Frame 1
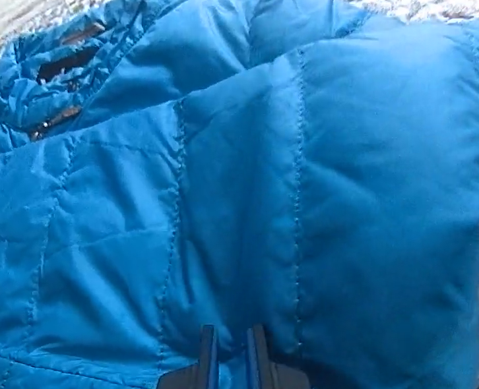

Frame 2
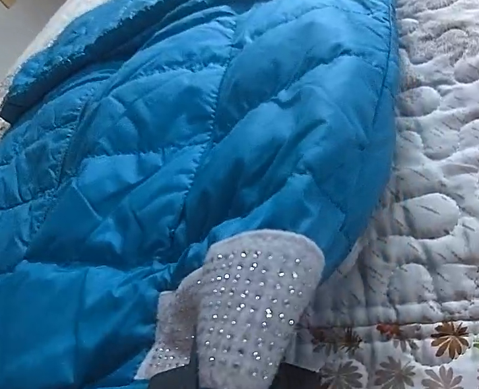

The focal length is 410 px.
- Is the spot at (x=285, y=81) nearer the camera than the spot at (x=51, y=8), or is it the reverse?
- the spot at (x=285, y=81)
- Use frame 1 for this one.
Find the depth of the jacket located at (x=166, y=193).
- roughly 0.162 m
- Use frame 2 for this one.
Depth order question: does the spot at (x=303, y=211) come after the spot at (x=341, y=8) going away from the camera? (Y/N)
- N
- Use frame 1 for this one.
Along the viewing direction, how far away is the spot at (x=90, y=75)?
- roughly 0.244 m
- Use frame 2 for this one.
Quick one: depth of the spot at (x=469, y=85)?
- roughly 0.157 m
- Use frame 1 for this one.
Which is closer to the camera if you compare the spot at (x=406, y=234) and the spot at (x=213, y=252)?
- the spot at (x=406, y=234)
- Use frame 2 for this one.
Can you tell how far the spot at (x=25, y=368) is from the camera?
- roughly 0.147 m
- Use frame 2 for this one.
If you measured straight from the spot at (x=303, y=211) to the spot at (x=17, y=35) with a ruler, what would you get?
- roughly 1.913 m
